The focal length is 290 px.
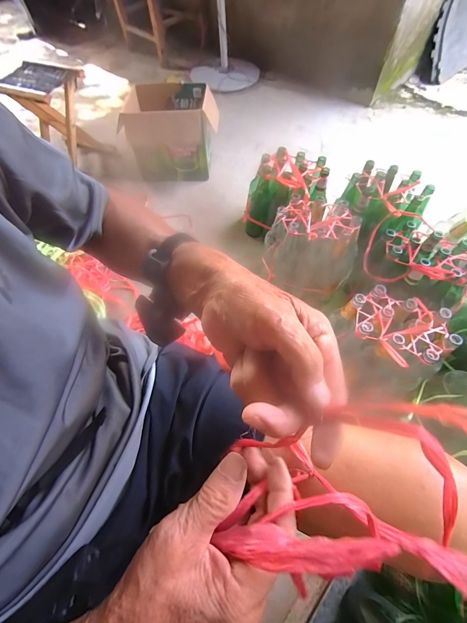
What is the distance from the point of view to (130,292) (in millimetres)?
1026

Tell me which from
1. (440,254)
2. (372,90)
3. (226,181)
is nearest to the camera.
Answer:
(440,254)

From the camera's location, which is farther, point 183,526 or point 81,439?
point 81,439

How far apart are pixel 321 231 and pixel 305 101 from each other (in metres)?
1.320

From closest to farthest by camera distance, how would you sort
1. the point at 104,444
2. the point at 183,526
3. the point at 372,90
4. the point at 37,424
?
the point at 183,526 → the point at 37,424 → the point at 104,444 → the point at 372,90

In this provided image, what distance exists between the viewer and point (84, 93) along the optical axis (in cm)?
171.8

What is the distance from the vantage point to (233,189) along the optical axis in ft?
4.120

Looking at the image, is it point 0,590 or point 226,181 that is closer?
point 0,590

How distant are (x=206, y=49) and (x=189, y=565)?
2.873 metres

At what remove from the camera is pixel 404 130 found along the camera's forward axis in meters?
1.541

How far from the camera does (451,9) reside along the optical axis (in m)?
1.501

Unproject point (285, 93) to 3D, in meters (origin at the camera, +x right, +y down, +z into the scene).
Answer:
(0.308, -1.284, 1.705)

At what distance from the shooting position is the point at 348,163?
1.596 m

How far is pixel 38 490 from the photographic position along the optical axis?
0.262 meters

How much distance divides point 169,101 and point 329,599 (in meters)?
1.589

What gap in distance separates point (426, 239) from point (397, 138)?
1.135m

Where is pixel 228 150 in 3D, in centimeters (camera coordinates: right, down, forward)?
(-2.6, -77.5, 138.9)

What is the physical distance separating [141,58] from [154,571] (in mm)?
2853

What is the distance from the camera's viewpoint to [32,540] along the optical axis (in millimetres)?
251

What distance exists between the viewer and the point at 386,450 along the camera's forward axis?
10.44 inches

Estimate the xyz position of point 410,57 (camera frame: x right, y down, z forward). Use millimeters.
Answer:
(917, -1319, 1501)

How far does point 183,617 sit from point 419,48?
225.5 cm

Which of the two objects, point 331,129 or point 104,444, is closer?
point 104,444
